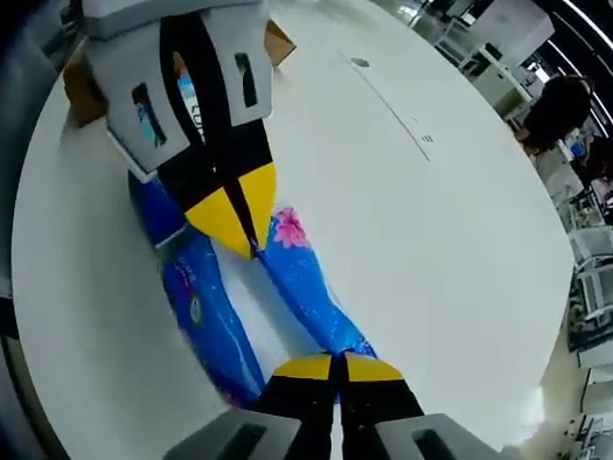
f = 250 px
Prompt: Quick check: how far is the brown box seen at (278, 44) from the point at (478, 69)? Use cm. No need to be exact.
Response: 331 cm

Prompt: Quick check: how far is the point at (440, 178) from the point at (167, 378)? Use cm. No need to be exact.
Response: 39 cm

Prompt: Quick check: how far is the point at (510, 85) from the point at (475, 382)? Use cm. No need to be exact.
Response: 309 cm

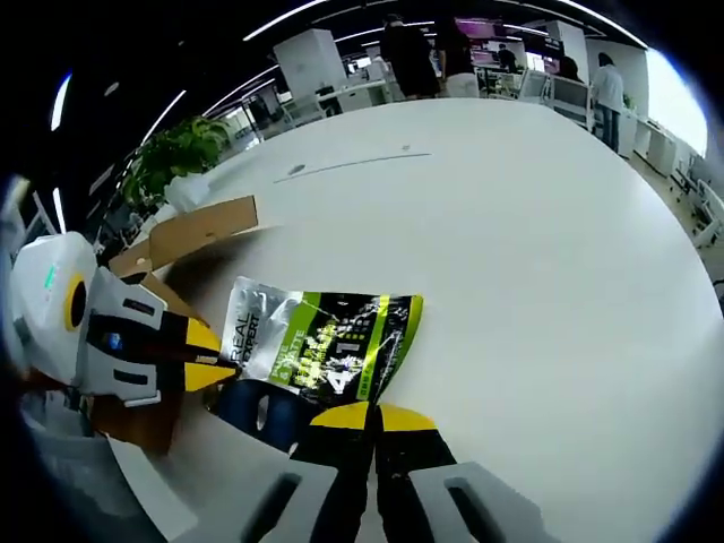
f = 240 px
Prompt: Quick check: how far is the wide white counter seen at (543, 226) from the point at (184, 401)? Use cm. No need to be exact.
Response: 37 cm

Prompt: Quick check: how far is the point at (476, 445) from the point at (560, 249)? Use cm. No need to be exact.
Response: 17 cm

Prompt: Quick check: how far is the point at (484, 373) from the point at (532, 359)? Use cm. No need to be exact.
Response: 3 cm

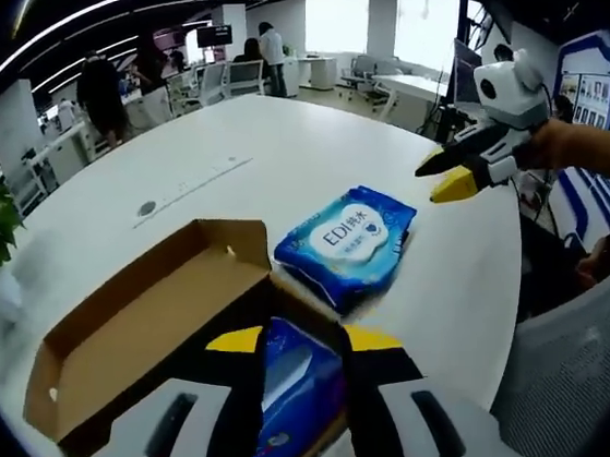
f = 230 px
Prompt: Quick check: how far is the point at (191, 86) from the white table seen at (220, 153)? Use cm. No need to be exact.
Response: 455 cm

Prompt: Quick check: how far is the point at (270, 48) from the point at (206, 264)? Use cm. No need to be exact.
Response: 354 cm

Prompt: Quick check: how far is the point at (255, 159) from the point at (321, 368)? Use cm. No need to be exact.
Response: 43 cm

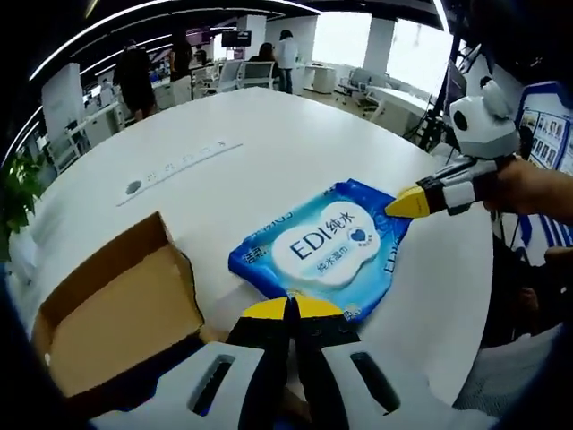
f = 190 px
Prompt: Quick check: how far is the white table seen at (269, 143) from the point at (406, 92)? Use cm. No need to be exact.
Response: 461 cm

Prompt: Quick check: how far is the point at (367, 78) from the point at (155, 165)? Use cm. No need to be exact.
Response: 438 cm

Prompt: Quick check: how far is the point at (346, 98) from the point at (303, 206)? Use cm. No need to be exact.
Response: 477 cm

